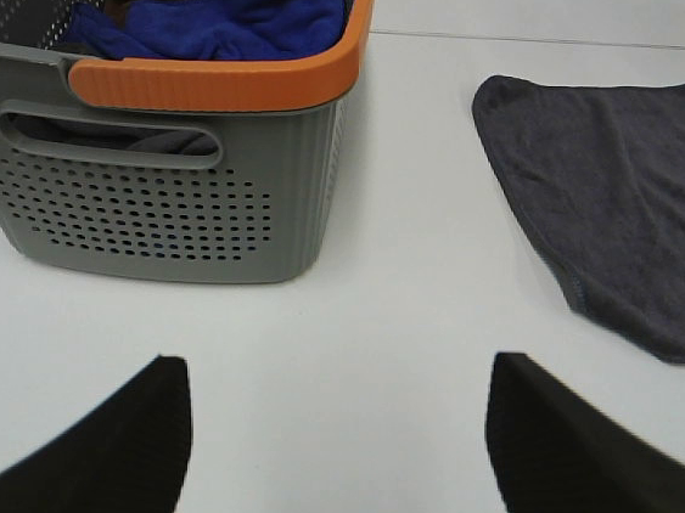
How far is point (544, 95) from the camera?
0.634 m

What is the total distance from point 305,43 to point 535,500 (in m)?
0.509

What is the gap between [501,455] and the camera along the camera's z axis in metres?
0.114

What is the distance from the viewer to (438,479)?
1.190ft

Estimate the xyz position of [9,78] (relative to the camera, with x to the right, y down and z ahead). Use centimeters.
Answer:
(-16.4, -8.8, 29.4)

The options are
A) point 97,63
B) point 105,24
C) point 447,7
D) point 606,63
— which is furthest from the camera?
point 447,7

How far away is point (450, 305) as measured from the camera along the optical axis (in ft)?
1.469

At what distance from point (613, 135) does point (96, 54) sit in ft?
1.559

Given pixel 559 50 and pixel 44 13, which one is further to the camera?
pixel 559 50

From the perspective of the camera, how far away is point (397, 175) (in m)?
0.538

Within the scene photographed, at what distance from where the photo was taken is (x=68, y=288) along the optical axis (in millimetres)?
429

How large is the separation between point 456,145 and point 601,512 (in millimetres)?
521

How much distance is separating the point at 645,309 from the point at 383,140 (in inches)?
10.44

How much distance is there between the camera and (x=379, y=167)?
21.40 inches

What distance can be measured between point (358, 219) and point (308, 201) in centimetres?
12.1

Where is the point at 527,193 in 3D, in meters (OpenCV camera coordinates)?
(0.164, -0.056, 0.533)

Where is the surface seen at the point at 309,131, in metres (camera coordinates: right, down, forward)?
(-0.018, -0.069, 0.330)

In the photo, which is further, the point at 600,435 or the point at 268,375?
the point at 268,375

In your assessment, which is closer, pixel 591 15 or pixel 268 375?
pixel 268 375

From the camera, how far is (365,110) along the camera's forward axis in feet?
1.964

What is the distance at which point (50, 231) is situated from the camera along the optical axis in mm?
402

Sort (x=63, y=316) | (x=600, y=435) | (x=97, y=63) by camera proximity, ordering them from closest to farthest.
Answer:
(x=600, y=435)
(x=97, y=63)
(x=63, y=316)

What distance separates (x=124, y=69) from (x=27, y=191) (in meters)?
0.135
